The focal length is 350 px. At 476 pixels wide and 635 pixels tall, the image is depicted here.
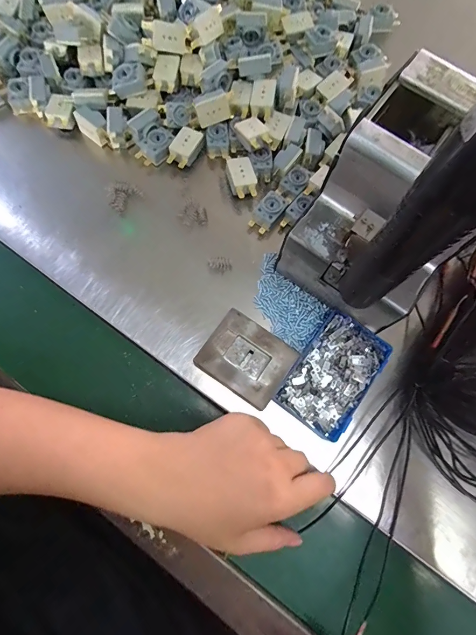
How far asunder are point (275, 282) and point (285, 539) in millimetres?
235

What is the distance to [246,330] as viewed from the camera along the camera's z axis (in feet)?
1.078

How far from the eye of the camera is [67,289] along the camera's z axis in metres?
0.364

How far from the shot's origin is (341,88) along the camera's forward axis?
43.9cm

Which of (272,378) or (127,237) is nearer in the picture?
(272,378)

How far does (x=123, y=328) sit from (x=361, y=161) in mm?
265

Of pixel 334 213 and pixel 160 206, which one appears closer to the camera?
pixel 334 213

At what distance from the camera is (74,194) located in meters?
0.392

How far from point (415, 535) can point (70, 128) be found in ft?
1.971

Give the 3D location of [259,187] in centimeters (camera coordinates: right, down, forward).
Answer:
(2.5, -15.3, 40.9)

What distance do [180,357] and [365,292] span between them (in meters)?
0.184

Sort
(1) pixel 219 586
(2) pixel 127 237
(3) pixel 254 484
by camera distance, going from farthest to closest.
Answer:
1. (2) pixel 127 237
2. (1) pixel 219 586
3. (3) pixel 254 484

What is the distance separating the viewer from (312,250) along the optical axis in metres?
0.302

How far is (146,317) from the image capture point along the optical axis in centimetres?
35.7

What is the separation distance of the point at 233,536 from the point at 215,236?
28.7 cm

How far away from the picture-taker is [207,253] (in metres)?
0.382

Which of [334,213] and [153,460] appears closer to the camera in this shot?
[153,460]

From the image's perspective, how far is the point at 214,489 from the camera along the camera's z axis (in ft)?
0.788

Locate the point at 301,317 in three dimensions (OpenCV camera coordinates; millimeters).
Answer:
(66, 0, 359)

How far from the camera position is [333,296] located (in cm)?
34.1

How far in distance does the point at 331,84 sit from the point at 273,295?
291 mm

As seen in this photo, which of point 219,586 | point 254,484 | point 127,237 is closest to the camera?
point 254,484

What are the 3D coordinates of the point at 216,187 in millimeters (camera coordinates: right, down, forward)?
(-26, -154, 409)
